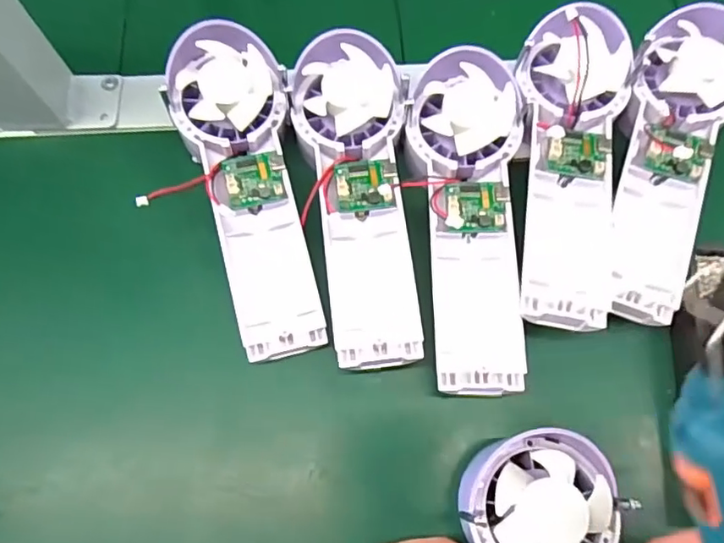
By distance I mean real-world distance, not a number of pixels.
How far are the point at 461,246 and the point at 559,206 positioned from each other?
0.176 ft

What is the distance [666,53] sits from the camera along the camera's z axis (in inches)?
11.81

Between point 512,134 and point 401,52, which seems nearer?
point 512,134

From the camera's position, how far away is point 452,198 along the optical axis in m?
0.290

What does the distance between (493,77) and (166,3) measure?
0.488m

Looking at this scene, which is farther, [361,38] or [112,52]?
[112,52]

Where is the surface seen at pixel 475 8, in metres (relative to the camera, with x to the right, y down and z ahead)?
(0.224, -0.519, 1.092)

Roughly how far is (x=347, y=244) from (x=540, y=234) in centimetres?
9.8

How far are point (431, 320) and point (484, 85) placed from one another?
5.18 inches

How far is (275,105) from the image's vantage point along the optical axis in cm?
30.9

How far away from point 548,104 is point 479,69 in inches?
1.69

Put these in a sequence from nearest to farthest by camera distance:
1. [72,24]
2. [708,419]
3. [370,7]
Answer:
1. [708,419]
2. [72,24]
3. [370,7]

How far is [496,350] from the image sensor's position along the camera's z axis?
266mm

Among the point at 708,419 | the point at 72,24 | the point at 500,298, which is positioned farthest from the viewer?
the point at 72,24

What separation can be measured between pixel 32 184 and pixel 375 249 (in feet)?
1.230

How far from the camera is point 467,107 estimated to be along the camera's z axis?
0.296 meters

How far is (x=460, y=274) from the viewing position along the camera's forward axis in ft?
0.923

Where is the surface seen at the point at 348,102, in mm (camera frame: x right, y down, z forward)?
(-7, -89, 294)

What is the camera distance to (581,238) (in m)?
0.278

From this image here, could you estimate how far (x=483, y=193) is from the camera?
0.293 metres

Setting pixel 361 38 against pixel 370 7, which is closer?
pixel 361 38

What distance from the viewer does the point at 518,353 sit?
26.5cm

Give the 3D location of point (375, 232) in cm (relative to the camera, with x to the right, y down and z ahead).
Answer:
(0.8, -2.1, 29.8)
